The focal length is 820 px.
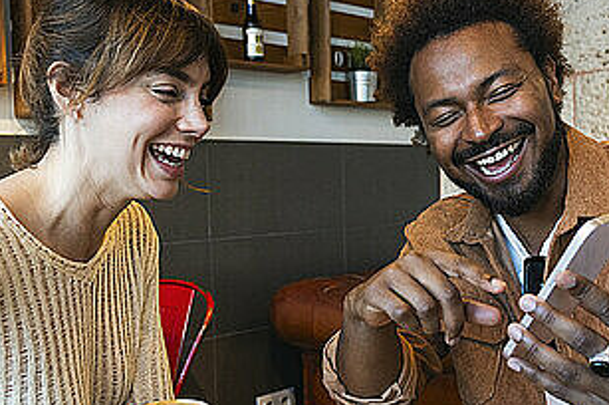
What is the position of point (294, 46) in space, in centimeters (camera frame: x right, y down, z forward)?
(-4, -65, 348)

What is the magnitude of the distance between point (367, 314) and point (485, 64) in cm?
57

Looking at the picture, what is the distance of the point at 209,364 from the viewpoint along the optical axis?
3199 millimetres

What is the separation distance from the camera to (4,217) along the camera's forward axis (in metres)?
1.23

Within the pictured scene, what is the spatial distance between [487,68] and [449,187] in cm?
269

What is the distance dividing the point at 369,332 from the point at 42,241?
1.74 feet

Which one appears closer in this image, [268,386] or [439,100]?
[439,100]

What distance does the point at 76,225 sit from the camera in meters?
1.34

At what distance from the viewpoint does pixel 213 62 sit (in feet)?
4.67

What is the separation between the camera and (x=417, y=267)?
1077 millimetres

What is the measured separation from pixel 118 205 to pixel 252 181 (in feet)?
6.53

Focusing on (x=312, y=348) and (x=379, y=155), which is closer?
(x=312, y=348)

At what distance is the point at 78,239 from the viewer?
4.42 feet

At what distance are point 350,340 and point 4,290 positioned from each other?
518 millimetres

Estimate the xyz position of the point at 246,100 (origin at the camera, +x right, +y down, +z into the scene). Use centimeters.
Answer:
(-23, -41, 337)

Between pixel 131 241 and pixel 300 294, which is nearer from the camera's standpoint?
pixel 131 241

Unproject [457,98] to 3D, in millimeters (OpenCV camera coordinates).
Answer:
(282, -191, 1513)

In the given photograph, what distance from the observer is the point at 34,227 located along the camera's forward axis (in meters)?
1.29

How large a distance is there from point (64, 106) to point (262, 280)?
2.09 metres

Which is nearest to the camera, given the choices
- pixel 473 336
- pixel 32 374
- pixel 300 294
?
pixel 32 374

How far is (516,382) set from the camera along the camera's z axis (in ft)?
4.64

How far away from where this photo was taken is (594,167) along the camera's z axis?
1476mm

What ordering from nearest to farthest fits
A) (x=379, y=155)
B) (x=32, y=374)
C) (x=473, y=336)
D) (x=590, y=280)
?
1. (x=590, y=280)
2. (x=32, y=374)
3. (x=473, y=336)
4. (x=379, y=155)
